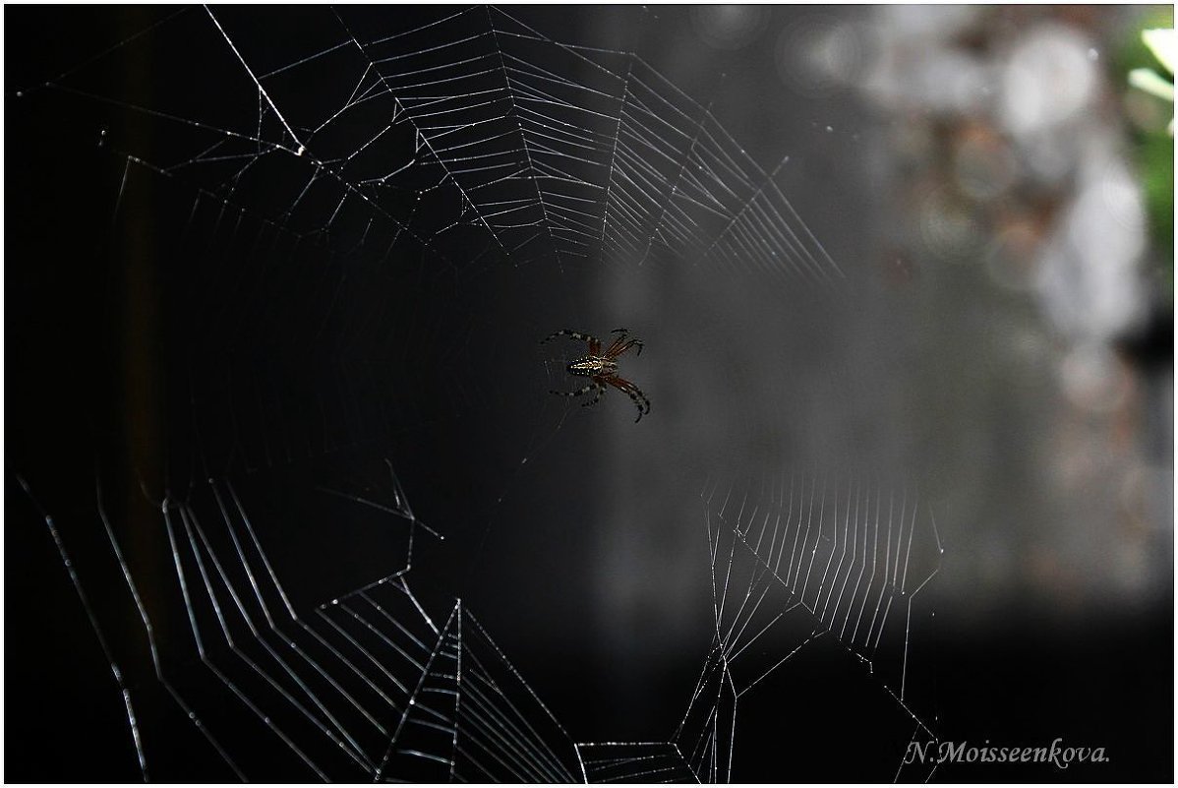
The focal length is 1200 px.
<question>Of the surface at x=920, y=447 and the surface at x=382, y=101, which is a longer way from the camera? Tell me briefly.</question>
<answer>The surface at x=920, y=447, by depth.</answer>
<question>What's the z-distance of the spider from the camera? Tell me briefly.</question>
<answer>I'd estimate 0.292 m.</answer>
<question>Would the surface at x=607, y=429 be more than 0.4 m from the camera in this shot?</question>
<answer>No</answer>
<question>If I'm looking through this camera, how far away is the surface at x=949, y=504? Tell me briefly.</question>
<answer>The depth is 0.297 m.</answer>
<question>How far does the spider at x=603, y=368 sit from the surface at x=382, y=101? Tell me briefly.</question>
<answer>Roughly 0.089 m.</answer>
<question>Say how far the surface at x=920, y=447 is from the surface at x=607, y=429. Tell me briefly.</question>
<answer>Estimated: 0.078 m.</answer>
